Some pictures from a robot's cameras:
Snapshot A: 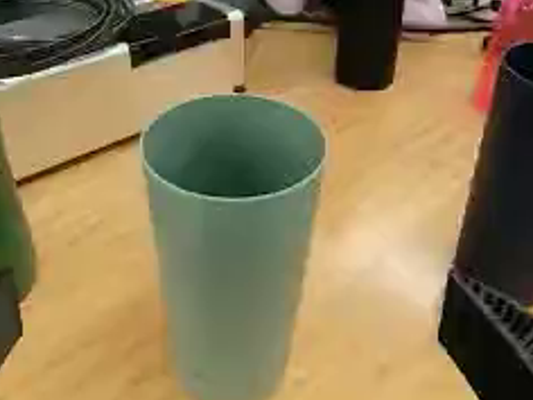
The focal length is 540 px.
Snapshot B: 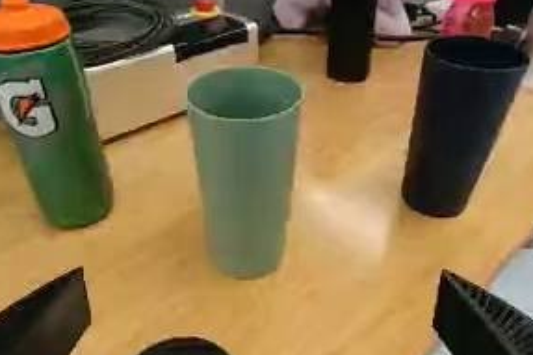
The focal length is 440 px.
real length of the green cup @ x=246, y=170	7 in
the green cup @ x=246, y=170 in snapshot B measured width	3 in
